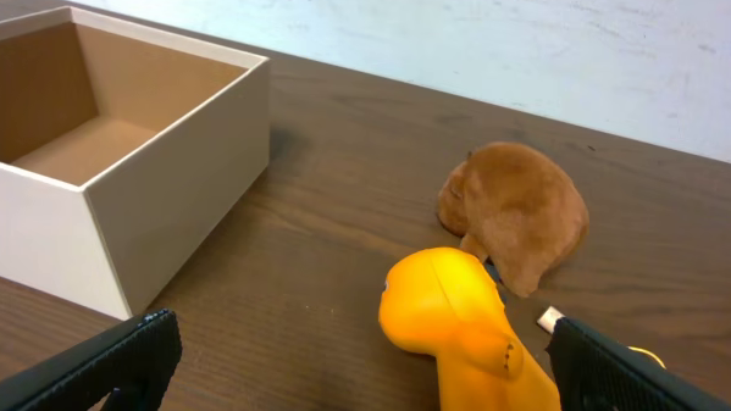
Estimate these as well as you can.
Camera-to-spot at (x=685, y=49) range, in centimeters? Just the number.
47.2
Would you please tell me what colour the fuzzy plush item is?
The fuzzy plush item is brown.
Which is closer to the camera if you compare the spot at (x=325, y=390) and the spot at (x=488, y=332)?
spot at (x=488, y=332)
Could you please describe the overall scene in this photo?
The photo looks across a dark wooden surface with a pale wall or panel behind it. An open, empty box stands on the left, while a smooth rubbery-looking toy and a plush item sit towards the right. Two dark gripper fingers reach in from the lower corners.
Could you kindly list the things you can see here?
I can see an open box, a yellow-orange toy, a brown plush item, a partly hidden item with a pale end, a bit of thin yellow cord or loop, a wooden surface and two dark gripper fingers.
